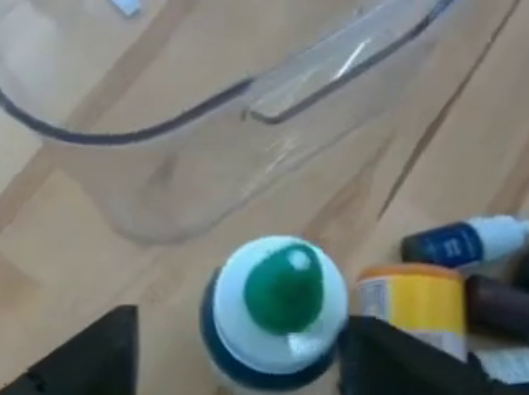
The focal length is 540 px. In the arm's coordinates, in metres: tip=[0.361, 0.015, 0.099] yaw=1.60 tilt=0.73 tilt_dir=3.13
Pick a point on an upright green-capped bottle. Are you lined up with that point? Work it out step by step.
Upright green-capped bottle: at (274, 308)
Spot straight below the gripper: (243, 334)
Gap right in the picture ≈ 0.005 m
Gap up in the picture ≈ 0.004 m
Picture right, in the arm's axes = (cos(yaw), sin(yaw)) = (cos(1.60), sin(1.60)) = (-0.029, 1.000)
Picture up, in the arm's axes = (-sin(yaw), cos(yaw)) = (-1.000, -0.029)
Move = gap right × picture right + gap up × picture up = 0.005 × (-0.029, 1.000) + 0.004 × (-1.000, -0.029) = (-0.004, 0.005) m
Target = tip + move = (0.361, 0.015) + (-0.004, 0.005) = (0.357, 0.020) m
Length of the move = √((-0.004)² + 0.005²) = 0.006 m
Lined up (within 0.02 m)? 0.006 < 0.02, so yes
